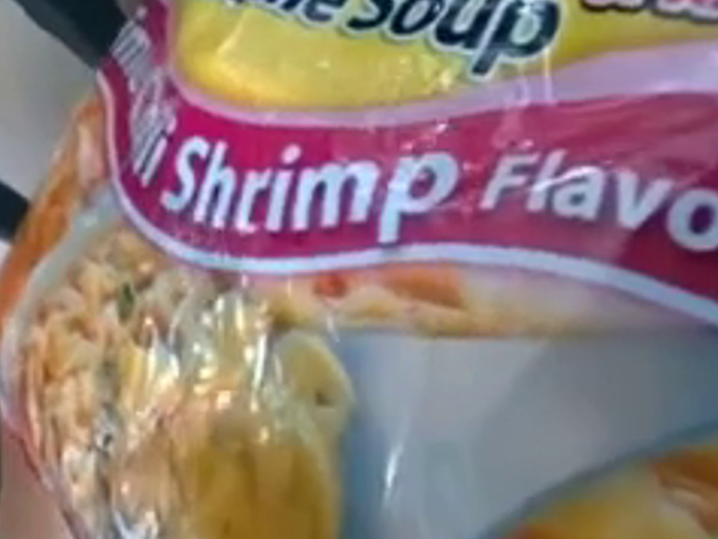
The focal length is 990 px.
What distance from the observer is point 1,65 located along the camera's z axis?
23.3 cm

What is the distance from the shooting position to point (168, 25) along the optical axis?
0.13m

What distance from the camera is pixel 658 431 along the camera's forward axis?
0.08m

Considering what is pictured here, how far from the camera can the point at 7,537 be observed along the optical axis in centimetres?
19.2

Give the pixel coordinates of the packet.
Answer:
[465,319]

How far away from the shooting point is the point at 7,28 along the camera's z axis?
23.5 centimetres
